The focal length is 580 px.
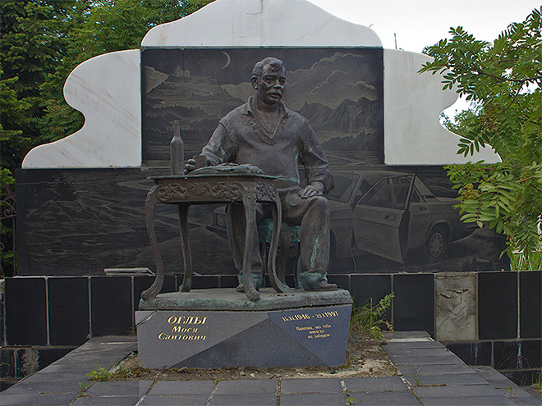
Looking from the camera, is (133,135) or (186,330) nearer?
(186,330)

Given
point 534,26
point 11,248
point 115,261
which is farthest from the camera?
point 11,248

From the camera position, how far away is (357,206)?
241 inches

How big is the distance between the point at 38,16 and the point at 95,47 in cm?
184

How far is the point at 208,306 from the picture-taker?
14.0 feet

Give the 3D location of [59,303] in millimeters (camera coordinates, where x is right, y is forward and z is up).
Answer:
(-2055, 5684, -974)

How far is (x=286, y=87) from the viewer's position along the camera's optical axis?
20.2 feet

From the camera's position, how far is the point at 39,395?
3.62 meters

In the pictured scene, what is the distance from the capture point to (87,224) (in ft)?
19.8

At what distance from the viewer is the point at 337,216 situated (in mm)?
6113

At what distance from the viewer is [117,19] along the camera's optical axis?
1234cm

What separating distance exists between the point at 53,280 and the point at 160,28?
2.80 meters

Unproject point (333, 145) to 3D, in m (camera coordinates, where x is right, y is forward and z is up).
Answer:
(0.65, 6.17, 0.61)

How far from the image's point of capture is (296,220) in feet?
15.7

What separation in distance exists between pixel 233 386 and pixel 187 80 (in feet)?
11.5

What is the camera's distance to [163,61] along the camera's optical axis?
6133mm

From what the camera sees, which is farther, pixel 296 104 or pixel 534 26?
pixel 296 104

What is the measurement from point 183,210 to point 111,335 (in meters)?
1.62

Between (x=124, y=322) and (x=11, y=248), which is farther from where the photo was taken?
(x=11, y=248)

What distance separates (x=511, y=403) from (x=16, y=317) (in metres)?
4.44

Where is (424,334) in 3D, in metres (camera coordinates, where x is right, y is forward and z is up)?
(1.44, 5.48, -1.23)

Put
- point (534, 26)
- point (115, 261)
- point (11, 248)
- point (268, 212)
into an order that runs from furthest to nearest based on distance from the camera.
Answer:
point (11, 248) → point (115, 261) → point (268, 212) → point (534, 26)

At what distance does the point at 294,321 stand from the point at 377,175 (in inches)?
97.1
